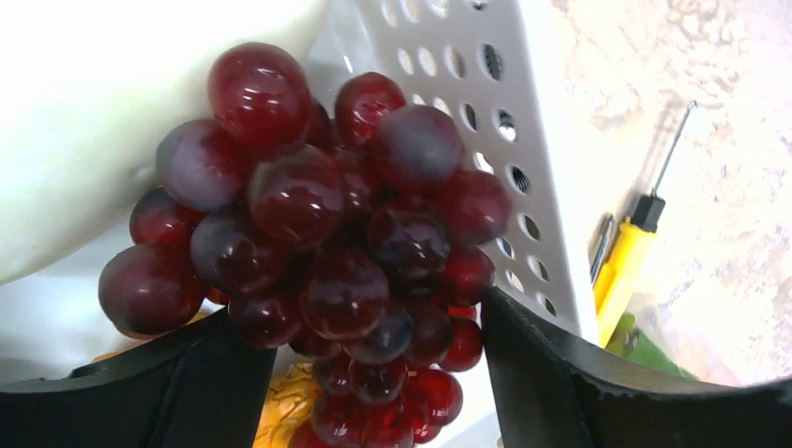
Operator question: is the white slotted basket at (463,50) to the gripper's left in this view?
a: Yes b: No
b
distance from fingertips to the yellow-handled screwdriver at (615,285)?
a: 6.8 centimetres b: 14.8 centimetres
b
Tell me whether the jaws would still fall short of the white slotted basket at (463,50) once pushed 4 centimetres along their axis.
a: No b: Yes
a
